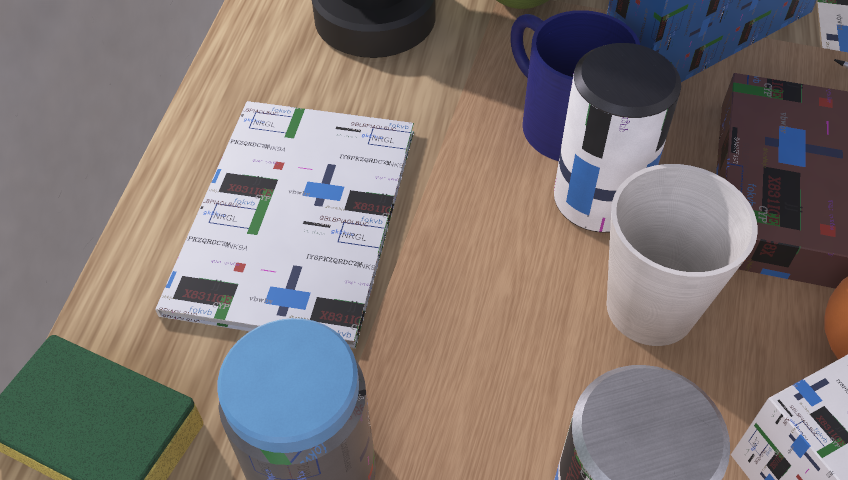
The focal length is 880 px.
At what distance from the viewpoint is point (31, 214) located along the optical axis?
81.7 cm

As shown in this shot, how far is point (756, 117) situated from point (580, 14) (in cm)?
14.8

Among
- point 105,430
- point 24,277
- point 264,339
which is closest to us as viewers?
point 264,339

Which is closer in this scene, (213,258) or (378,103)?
(213,258)

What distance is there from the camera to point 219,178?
2.118 ft

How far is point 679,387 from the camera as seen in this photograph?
428 millimetres

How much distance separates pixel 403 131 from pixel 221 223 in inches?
6.09

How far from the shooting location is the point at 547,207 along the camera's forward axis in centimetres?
63.8

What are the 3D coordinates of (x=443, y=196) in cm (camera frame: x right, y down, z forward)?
(1.4, -3.2, 64.5)

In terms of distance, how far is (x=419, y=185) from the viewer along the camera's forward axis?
65.3cm

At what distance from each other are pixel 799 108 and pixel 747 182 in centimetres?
8.9

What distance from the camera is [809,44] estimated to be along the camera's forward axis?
0.743m

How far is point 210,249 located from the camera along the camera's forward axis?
1.991 feet

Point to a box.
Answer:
(790, 175)

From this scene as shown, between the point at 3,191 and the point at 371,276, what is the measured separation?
1.253 feet

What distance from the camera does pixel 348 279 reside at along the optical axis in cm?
59.1

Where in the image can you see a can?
[612,128]

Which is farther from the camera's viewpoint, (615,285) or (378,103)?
(378,103)

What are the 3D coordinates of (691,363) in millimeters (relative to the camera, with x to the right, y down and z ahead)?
(170, 79, 560)
